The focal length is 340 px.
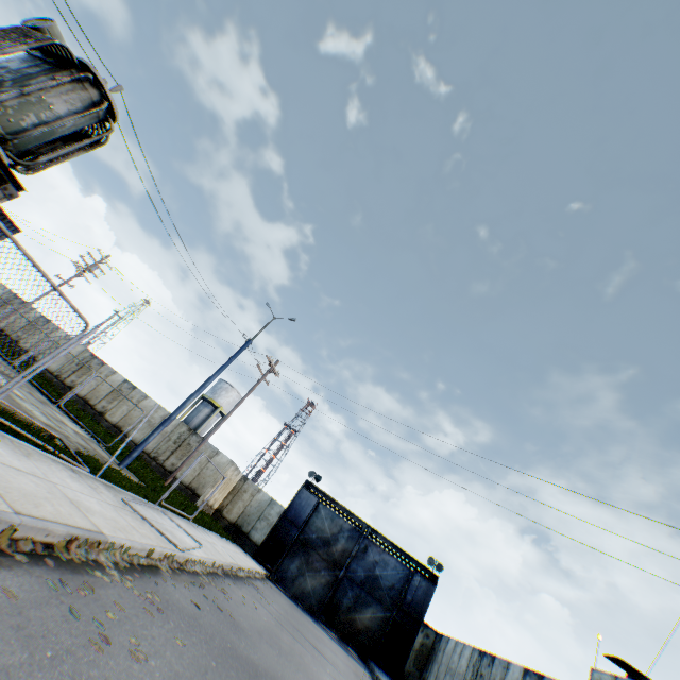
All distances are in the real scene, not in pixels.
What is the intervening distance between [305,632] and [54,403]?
16160 millimetres

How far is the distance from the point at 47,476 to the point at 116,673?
13.0 ft

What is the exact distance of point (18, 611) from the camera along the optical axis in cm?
279

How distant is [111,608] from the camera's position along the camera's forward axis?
3.93m

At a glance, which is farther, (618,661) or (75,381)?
(75,381)

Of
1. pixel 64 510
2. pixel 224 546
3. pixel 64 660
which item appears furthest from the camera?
pixel 224 546

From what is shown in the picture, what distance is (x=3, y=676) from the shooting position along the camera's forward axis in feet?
7.18

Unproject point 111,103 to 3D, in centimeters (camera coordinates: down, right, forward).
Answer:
(-596, -578, 858)

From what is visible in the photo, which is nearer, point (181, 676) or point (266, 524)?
point (181, 676)

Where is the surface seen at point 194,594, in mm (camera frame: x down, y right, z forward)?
(5093, -2903, 6805)

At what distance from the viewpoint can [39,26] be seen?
8.96 meters

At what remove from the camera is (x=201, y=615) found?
5969 mm

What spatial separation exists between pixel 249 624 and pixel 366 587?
58.5ft

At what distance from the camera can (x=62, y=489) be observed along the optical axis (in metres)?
5.64

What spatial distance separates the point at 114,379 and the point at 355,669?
24278 millimetres

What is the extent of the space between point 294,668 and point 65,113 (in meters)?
13.6

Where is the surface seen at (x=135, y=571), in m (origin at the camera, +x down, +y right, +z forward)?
(3.76, -3.33, 5.54)

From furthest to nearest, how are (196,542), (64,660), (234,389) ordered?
(234,389) → (196,542) → (64,660)

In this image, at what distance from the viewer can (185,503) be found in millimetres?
17125

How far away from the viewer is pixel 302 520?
24312mm

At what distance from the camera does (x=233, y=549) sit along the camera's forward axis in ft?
58.5

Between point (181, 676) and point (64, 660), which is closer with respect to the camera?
point (64, 660)

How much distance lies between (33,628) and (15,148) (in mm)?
9508
